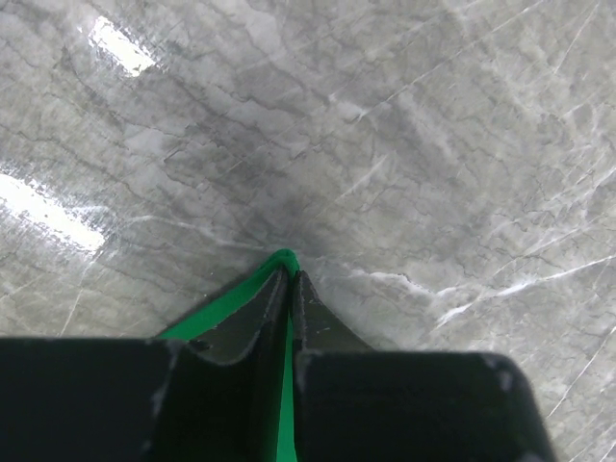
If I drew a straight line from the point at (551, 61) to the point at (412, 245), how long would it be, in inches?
4.1in.
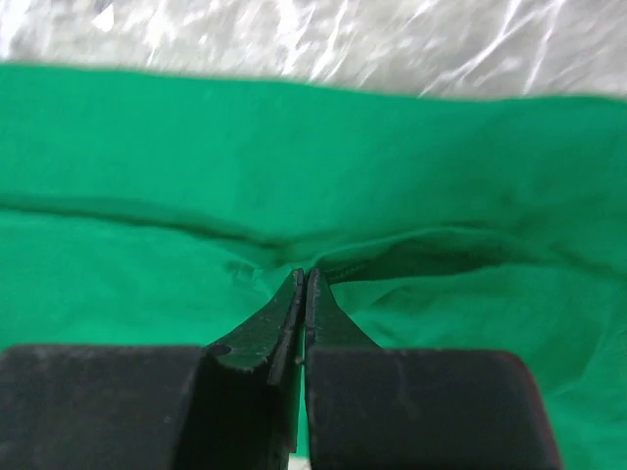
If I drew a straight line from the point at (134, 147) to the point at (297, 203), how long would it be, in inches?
3.5in.
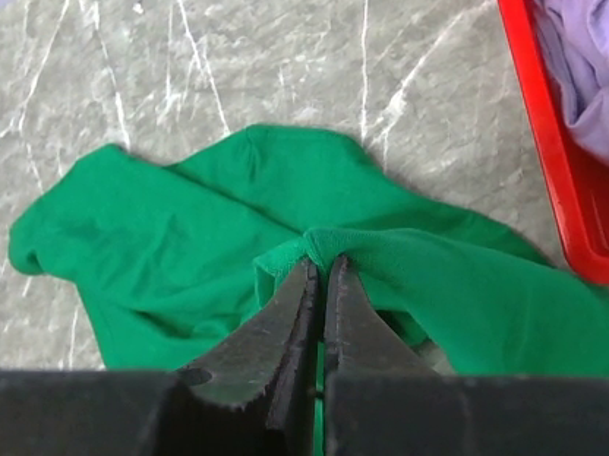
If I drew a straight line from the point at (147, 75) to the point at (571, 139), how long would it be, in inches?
15.5in.
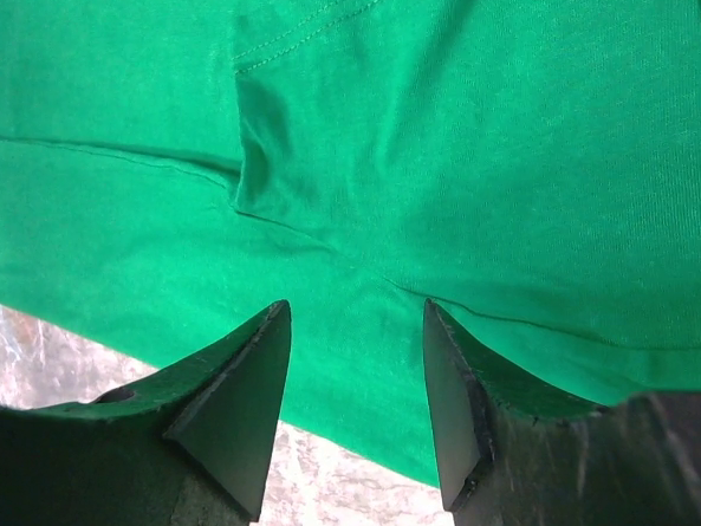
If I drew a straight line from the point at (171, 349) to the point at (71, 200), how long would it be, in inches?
4.8in.
